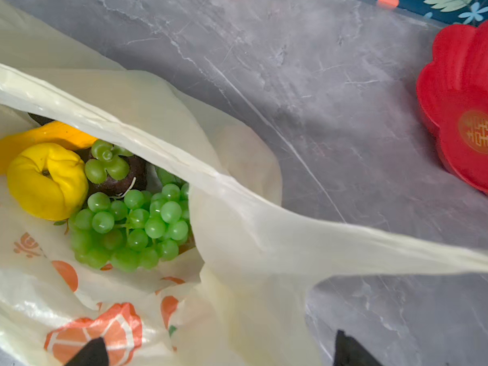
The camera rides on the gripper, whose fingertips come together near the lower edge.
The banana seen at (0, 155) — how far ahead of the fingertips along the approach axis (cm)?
About 17.9 cm.
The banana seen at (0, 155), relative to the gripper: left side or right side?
Left.
